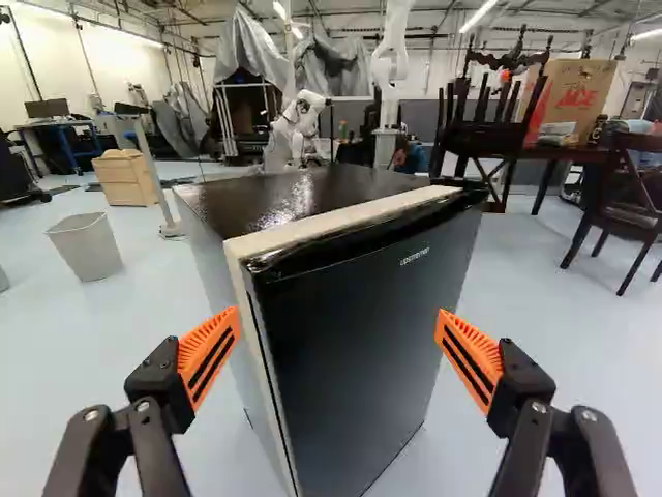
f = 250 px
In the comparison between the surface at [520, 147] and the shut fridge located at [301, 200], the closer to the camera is the shut fridge located at [301, 200].
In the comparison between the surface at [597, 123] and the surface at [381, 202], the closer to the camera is the surface at [381, 202].
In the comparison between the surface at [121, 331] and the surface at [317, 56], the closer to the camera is the surface at [121, 331].
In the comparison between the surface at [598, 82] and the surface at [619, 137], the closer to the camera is the surface at [619, 137].
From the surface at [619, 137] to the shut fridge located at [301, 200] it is 2.0 metres.
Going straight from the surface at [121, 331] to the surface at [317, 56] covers 3.7 metres.
